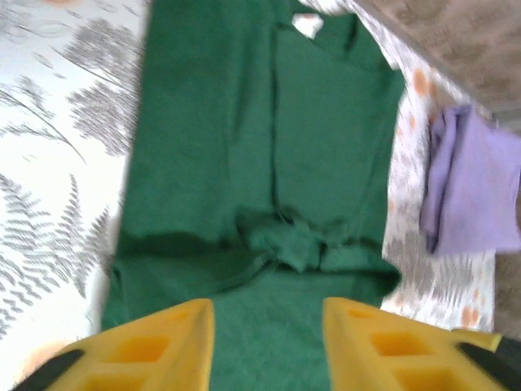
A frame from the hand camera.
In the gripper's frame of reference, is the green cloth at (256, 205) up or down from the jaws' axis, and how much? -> 5.5 centimeters down.
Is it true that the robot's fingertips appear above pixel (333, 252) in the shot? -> No.
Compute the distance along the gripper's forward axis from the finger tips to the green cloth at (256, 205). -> Approx. 17.4 centimeters.
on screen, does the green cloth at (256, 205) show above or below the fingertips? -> Above.
